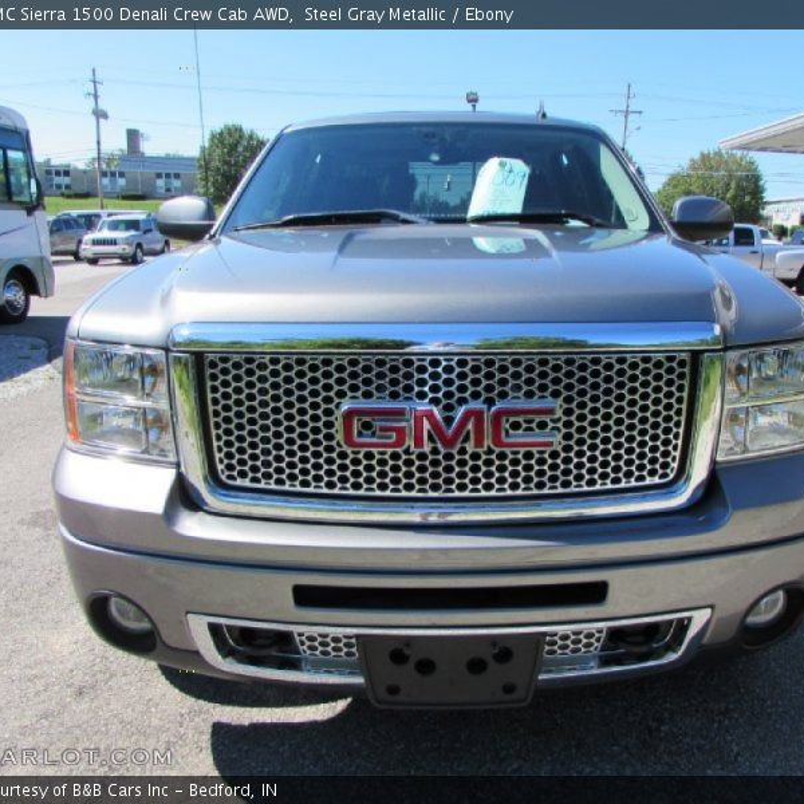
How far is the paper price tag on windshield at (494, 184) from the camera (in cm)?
300.8
